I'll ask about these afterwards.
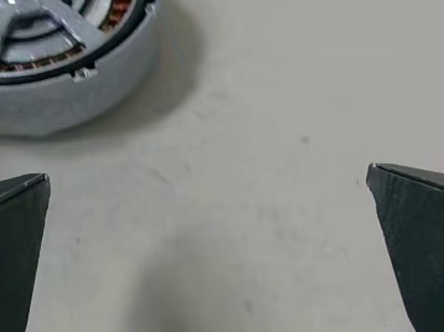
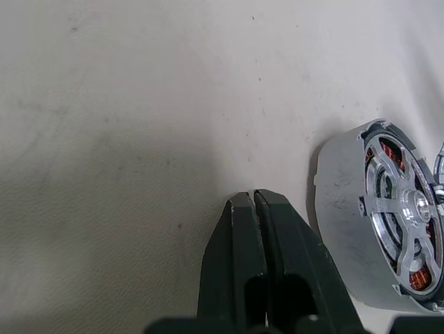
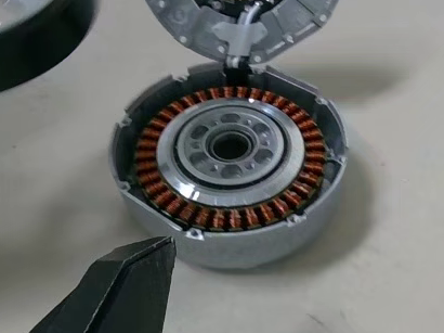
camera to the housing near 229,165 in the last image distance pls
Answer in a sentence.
From where the picture was taken, the housing near 229,165 in the last image is about 165 millimetres away.

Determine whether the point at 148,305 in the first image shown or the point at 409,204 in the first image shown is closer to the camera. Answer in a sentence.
Of the point at 148,305 in the first image shown and the point at 409,204 in the first image shown, the shallower in depth is the point at 409,204 in the first image shown.

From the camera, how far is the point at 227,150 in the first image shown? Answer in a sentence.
The point at 227,150 in the first image shown is at a depth of 163 millimetres.

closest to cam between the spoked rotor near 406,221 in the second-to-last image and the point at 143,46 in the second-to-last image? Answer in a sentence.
Of the spoked rotor near 406,221 in the second-to-last image and the point at 143,46 in the second-to-last image, the lower depth value goes to the point at 143,46 in the second-to-last image.

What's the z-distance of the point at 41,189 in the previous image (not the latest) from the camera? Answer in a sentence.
The depth of the point at 41,189 in the previous image (not the latest) is 73 millimetres.

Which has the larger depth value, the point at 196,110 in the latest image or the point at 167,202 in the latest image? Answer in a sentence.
Of the pair the point at 196,110 in the latest image and the point at 167,202 in the latest image, the one farther out is the point at 196,110 in the latest image.

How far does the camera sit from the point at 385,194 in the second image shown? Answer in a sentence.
The range from the camera to the point at 385,194 in the second image shown is 124 millimetres.

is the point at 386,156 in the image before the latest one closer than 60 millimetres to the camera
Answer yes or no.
No.

